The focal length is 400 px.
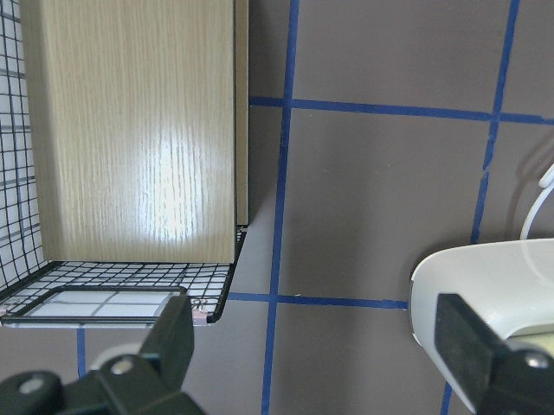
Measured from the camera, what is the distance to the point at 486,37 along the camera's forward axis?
0.46 meters

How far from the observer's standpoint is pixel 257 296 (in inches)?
19.22

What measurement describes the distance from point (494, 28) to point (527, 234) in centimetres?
24.7

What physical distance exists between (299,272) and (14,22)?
0.39 metres

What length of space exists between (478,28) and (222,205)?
353 millimetres

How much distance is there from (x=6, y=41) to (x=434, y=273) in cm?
50.1

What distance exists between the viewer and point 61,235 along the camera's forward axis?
400mm

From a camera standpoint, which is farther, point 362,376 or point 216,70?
point 362,376

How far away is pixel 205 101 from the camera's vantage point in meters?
0.40

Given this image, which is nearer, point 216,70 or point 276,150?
point 216,70

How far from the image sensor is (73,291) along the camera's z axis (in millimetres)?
366

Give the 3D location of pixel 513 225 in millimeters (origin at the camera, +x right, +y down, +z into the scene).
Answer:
(283, 22, 486)

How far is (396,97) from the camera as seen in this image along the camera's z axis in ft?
1.52

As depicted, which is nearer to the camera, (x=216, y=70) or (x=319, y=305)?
(x=216, y=70)

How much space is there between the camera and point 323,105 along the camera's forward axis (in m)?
0.46

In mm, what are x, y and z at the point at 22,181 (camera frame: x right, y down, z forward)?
(-258, -25, 398)

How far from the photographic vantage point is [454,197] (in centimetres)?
48.0

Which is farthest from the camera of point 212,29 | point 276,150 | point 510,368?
point 276,150

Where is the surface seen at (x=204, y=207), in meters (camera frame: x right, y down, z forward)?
(-0.080, 0.000, 0.422)

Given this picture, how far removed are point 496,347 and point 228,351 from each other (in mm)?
430

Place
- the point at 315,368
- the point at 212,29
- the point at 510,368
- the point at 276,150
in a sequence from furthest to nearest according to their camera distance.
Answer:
the point at 315,368 > the point at 276,150 > the point at 212,29 > the point at 510,368

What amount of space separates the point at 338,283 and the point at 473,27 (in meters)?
0.34

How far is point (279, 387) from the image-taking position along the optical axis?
50.7 centimetres
